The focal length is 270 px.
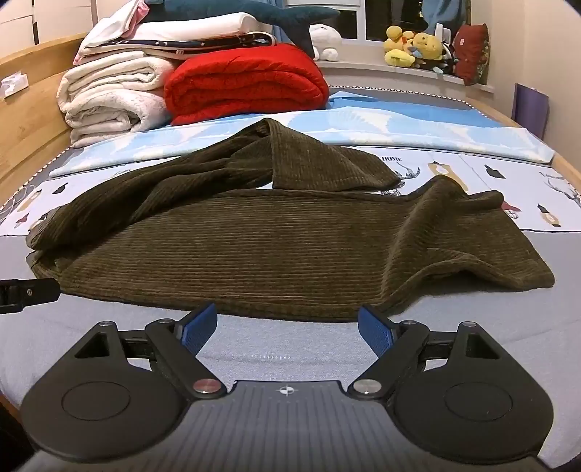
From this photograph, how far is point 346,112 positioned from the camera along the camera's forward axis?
769 mm

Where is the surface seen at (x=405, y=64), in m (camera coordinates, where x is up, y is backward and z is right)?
(0.893, -1.057, 0.577)

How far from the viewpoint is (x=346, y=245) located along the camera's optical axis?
13.63 inches

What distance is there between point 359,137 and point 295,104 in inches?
11.81

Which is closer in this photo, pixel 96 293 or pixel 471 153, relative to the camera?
pixel 96 293

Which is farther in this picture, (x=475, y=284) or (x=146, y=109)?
(x=146, y=109)

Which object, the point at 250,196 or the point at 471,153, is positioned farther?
the point at 471,153

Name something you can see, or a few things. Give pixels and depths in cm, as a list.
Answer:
- pants (272,247): 34.7 cm
- light blue printed cover (399,123): 72.2 cm
- folded red blanket (247,84): 75.8 cm

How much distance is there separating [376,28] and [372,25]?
4.7 cm

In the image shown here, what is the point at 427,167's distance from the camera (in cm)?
52.6

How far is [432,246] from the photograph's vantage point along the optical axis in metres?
0.330

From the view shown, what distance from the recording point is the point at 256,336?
26.9 cm

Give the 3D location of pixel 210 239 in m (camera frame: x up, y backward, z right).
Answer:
(0.006, -0.367, -0.111)

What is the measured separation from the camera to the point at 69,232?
33.8cm

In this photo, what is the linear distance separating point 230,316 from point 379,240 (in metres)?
0.211

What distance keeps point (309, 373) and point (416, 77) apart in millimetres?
1426

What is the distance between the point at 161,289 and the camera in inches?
12.12

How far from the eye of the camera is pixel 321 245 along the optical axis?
0.348 metres
